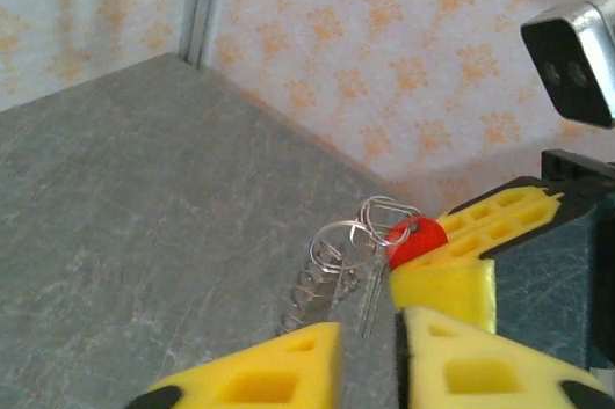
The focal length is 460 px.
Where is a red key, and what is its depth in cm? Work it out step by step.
Pixel: (428, 234)
Edges: (386, 250), (439, 225)
Span in the image = √((439 − 386)² + (250 − 225)²) = 59 px
Real span ≈ 2.1 cm
Distance from the camera = focal length × real span ÷ span in the image = 460 × 2.1 ÷ 59 = 16.4 cm
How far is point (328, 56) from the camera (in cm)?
67.2
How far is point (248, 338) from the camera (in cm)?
43.5
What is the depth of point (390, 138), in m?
0.690
